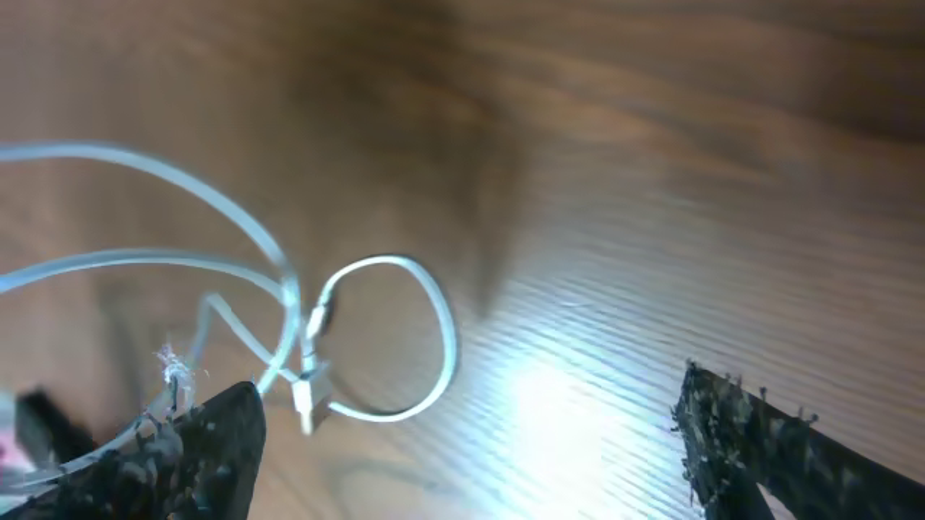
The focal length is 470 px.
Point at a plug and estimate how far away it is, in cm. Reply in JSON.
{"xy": [312, 389], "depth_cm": 28.5}
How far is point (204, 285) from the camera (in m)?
0.336
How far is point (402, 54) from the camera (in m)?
0.231
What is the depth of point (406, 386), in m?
0.246
